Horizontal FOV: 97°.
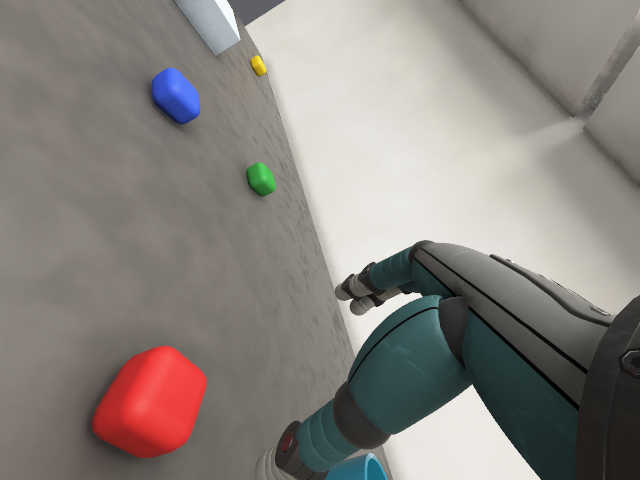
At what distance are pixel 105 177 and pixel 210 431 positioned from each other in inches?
8.80

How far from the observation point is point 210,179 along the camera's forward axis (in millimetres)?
393

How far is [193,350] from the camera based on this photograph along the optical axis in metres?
0.24

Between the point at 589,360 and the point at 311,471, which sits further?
the point at 311,471

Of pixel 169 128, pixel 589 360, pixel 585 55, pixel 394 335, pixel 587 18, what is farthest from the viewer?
pixel 585 55

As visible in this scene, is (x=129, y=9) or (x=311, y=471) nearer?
(x=311, y=471)

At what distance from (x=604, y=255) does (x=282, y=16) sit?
1.59 metres

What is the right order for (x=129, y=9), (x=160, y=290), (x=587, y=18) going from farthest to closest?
(x=587, y=18) > (x=129, y=9) > (x=160, y=290)

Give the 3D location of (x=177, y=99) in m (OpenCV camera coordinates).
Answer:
(-0.168, -0.166, 0.333)

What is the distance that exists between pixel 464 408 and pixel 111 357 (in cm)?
70.7

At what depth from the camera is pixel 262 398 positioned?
1.006 feet

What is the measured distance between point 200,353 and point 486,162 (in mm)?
855

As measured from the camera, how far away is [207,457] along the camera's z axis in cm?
21.6

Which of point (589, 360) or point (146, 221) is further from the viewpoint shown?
point (146, 221)

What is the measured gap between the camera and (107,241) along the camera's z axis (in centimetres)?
21.0

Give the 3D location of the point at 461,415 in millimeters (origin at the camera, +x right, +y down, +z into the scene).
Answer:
(315, 390, 628)

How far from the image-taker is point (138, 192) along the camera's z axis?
10.18 inches

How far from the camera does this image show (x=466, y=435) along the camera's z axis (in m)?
0.61

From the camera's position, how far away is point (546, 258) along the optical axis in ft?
2.20

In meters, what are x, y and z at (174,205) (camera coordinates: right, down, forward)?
(-0.154, -0.036, 0.299)

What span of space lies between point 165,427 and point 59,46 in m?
0.31

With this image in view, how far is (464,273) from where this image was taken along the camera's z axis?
3.10 inches
